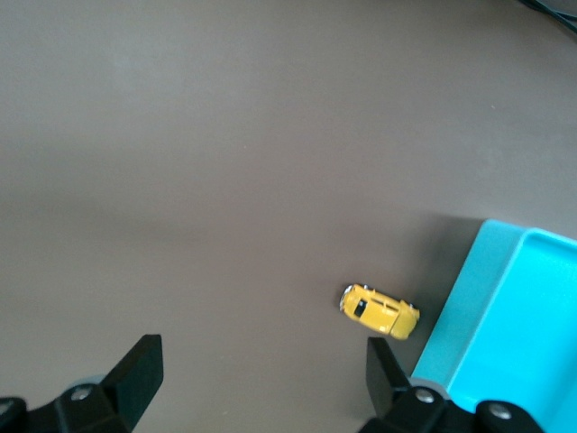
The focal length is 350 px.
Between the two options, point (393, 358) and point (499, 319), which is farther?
point (499, 319)

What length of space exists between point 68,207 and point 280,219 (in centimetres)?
29.8

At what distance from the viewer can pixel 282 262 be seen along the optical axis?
0.484 m

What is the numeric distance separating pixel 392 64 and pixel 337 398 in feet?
1.556

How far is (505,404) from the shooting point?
96 millimetres

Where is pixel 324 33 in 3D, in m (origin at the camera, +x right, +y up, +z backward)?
(0.041, 0.225, -0.423)

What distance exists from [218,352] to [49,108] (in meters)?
0.408

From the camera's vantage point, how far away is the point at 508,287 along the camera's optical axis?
47.6 centimetres

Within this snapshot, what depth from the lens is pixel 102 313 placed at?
0.512 m

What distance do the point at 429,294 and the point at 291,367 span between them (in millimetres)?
227

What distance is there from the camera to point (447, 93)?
43.1 cm

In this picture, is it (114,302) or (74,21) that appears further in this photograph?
(114,302)

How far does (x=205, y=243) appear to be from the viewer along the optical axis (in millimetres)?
483

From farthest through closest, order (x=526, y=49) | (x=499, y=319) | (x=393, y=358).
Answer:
1. (x=499, y=319)
2. (x=526, y=49)
3. (x=393, y=358)

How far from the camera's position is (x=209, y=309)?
50.3 cm

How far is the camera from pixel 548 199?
451 millimetres

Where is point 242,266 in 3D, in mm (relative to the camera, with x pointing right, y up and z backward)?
(-68, -68, -488)

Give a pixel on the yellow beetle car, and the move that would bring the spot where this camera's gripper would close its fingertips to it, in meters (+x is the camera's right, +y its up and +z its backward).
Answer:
[379,309], offset (0.127, -0.061, -0.295)
